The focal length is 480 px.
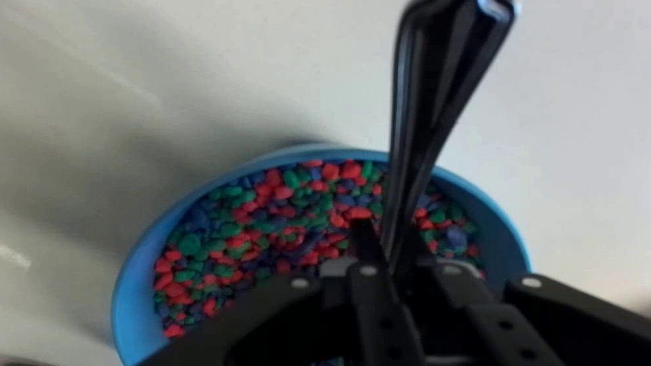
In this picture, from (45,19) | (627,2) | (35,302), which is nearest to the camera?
(45,19)

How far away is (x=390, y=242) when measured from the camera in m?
0.160

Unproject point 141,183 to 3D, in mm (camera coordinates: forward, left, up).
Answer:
(225, 88, 0)

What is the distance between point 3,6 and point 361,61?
0.468 feet

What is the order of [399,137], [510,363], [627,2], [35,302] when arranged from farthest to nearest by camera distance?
[35,302], [627,2], [399,137], [510,363]

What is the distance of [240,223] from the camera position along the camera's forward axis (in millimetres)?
197

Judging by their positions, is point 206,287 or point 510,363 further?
point 206,287

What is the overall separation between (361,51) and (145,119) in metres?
0.099

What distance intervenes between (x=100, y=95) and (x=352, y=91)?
0.109 metres

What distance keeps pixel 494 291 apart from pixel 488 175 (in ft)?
0.212

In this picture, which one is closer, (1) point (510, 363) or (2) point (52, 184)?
(1) point (510, 363)

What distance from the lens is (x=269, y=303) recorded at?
0.109m

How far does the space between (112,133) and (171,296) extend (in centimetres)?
7.8

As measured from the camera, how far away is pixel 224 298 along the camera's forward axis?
0.231 metres

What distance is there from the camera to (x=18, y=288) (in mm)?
249

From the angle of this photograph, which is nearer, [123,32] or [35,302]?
[123,32]

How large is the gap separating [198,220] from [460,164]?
0.131 meters

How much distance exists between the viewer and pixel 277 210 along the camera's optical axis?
193mm

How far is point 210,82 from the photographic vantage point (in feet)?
0.674

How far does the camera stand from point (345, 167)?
186 millimetres

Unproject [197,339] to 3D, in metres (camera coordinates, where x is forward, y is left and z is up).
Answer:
(0.096, 0.026, -0.032)

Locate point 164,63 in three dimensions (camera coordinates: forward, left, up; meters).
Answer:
(0.198, 0.067, 0.050)

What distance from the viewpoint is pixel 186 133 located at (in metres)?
0.215
